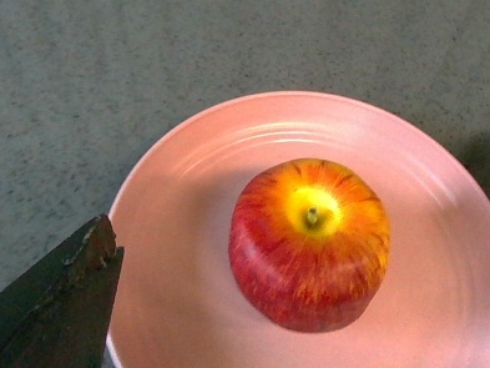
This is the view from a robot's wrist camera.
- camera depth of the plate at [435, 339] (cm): 22.9
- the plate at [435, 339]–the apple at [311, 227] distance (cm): 9.3
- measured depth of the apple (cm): 19.3
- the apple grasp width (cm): 6.4
